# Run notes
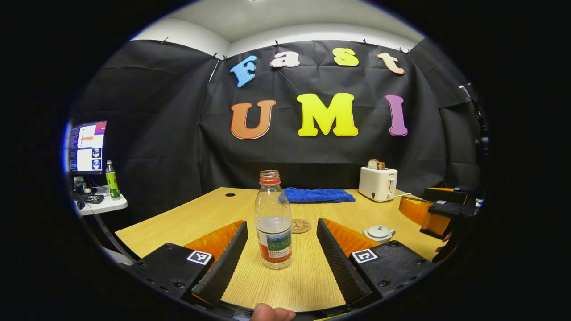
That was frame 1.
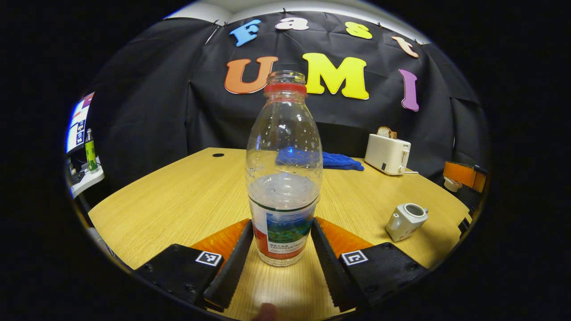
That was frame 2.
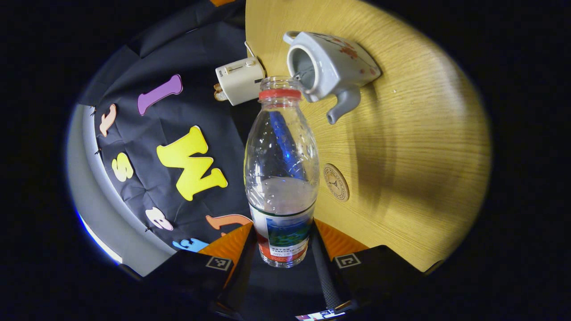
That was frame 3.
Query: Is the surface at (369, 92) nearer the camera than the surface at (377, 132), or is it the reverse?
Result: surface at (369, 92)
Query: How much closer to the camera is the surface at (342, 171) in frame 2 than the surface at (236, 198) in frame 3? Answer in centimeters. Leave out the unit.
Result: 16.9
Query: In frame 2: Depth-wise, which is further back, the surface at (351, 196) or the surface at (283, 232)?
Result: surface at (351, 196)
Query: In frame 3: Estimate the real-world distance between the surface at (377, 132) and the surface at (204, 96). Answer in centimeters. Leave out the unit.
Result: 71.7
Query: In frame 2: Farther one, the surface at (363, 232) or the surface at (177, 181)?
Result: surface at (177, 181)
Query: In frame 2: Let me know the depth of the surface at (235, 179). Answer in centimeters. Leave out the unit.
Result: 36.3
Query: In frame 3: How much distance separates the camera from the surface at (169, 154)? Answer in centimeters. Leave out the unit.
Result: 55.2
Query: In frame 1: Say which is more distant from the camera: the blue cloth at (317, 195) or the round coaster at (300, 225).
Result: blue cloth
